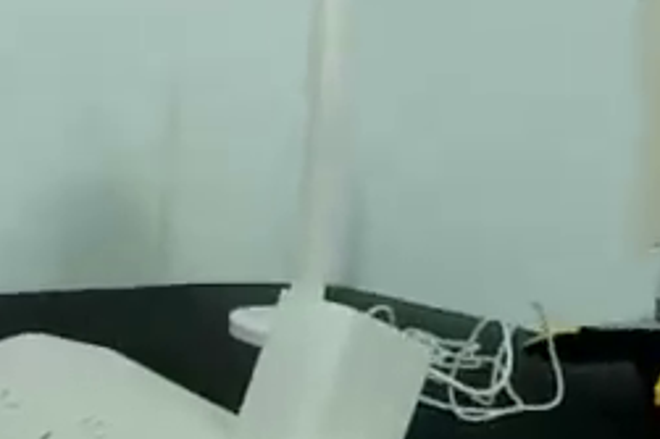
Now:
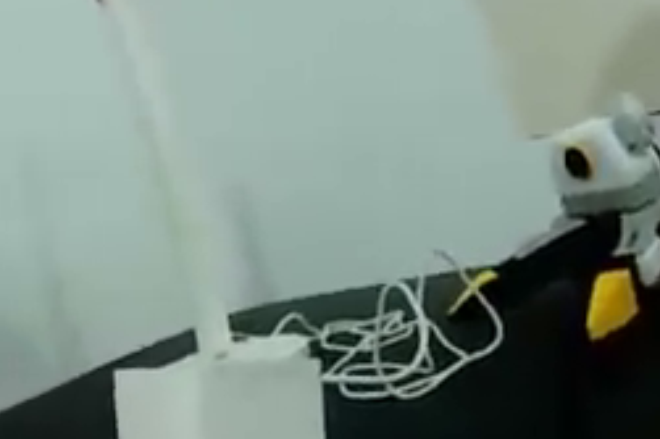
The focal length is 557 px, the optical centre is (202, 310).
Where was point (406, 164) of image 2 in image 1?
[526, 216]
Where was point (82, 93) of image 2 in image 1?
[256, 35]
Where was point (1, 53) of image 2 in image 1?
out of view
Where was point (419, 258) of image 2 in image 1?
[514, 304]
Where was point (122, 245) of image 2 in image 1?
[243, 186]
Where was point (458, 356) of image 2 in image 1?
[515, 402]
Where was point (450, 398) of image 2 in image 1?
[496, 435]
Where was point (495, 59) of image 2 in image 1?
[640, 156]
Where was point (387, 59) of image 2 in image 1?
[545, 115]
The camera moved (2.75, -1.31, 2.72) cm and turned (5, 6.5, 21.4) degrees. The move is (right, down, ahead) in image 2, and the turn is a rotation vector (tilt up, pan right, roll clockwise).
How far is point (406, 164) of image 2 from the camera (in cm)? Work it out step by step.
In image 1: (526, 216)
Lens distortion: too large to triangulate
Depth by eye ≈ 72.5 cm
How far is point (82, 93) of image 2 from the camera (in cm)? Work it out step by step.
In image 1: (256, 35)
Lens distortion: too large to triangulate
Depth by eye ≈ 77.7 cm
